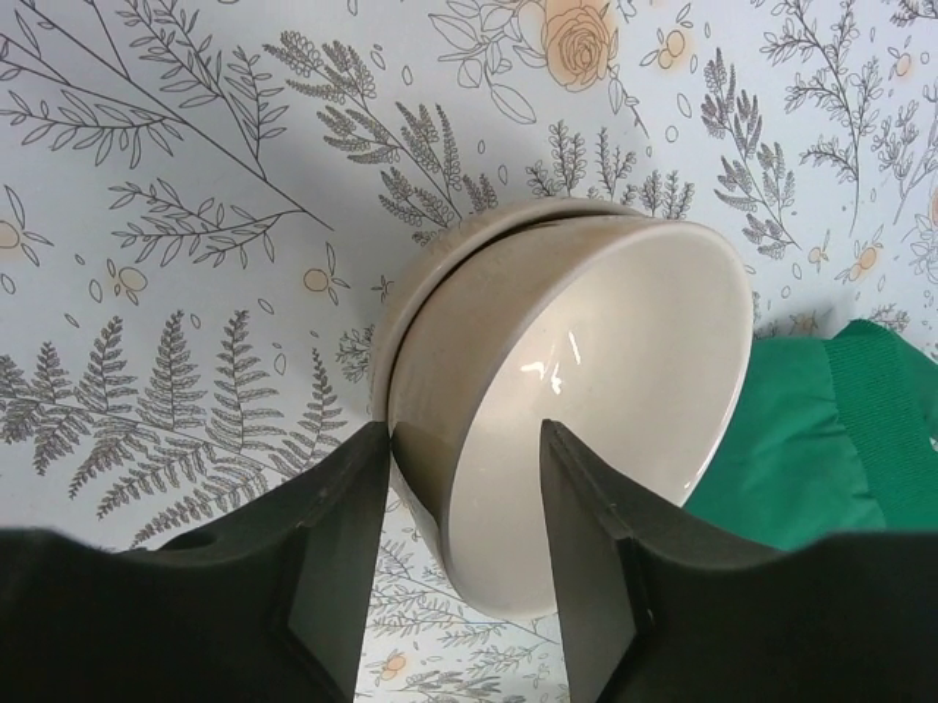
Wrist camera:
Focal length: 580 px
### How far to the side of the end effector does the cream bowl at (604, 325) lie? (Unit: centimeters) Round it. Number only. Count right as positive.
5

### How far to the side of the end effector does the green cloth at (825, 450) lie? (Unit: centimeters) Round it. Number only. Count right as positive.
17

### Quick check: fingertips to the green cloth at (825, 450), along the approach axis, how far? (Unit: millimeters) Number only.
62

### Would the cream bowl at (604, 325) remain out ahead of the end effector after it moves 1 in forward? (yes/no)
Yes.

